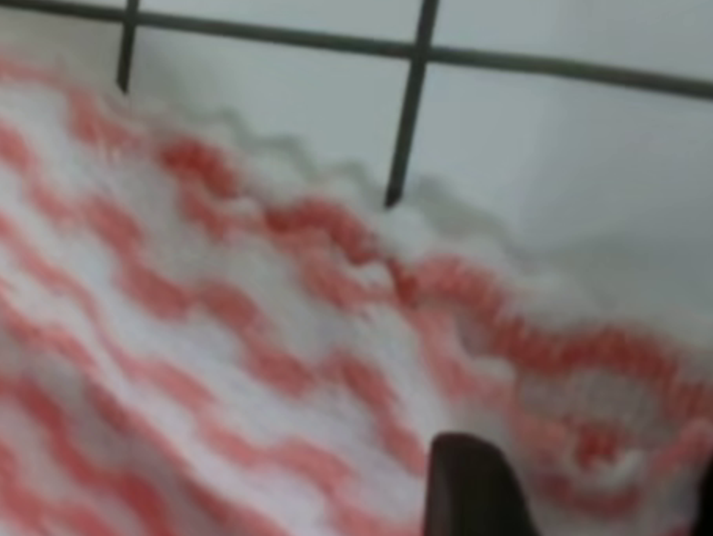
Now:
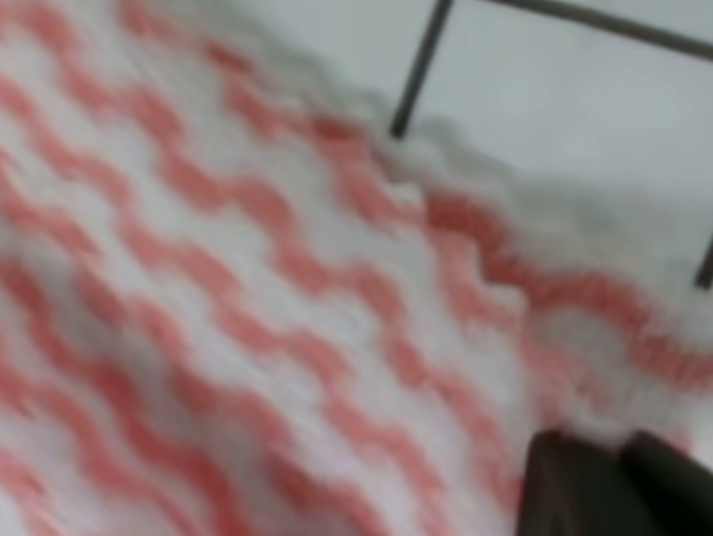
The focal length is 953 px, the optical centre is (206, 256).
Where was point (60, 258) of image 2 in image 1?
[63, 375]
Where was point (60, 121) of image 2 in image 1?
[43, 241]
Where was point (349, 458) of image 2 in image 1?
out of view
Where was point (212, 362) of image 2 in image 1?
[219, 467]
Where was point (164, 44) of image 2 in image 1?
[131, 153]
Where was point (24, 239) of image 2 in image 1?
[27, 359]
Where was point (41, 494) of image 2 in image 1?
out of view
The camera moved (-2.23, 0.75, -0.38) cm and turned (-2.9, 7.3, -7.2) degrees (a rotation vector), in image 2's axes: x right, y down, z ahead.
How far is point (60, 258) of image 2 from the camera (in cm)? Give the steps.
In image 1: (63, 375)
Lens distortion: small
Without the rotation = (63, 375) rotated by (2.9, -7.3, 7.2) degrees = (-74, 302)
Shift in x = -74 - 60 = -134 px
Pixels from centre = -74 - 206 = -280 px
Depth = (focal length × move right - pixels from centre × move ahead) / shift = (953 × (-2.23) - (-280) × (-0.38)) / (-134) = (-2125.19 - 106.4) / (-134) = -2231.59 / (-134) = 16.7 cm
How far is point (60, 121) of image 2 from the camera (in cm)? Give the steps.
In image 1: (43, 241)
Lens distortion: small
Without the rotation = (43, 241) rotated by (2.9, -7.3, 7.2) degrees = (-79, 163)
Shift in x = -79 - 60 = -139 px
Pixels from centre = -79 - 206 = -285 px
Depth = (focal length × move right - pixels from centre × move ahead) / shift = (953 × (-2.23) - (-285) × (-0.38)) / (-139) = (-2125.19 - 108.3) / (-139) = -2233.49 / (-139) = 16.1 cm
